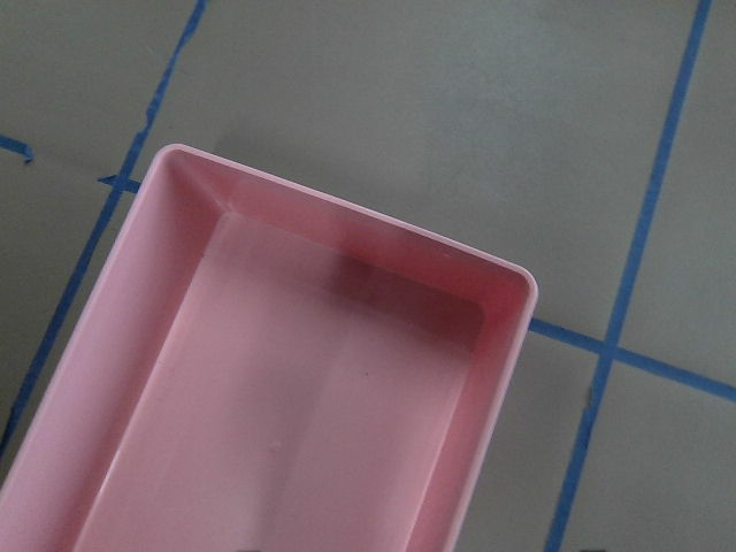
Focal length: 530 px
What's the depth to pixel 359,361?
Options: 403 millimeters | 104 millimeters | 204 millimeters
403 millimeters

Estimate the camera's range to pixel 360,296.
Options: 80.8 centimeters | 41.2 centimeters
41.2 centimeters

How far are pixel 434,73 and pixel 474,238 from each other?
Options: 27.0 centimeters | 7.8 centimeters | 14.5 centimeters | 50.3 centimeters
14.5 centimeters

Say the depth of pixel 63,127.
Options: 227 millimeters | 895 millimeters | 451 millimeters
451 millimeters

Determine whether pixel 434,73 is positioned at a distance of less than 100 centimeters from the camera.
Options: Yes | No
Yes

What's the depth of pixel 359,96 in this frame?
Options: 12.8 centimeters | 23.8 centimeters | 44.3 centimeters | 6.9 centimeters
44.3 centimeters

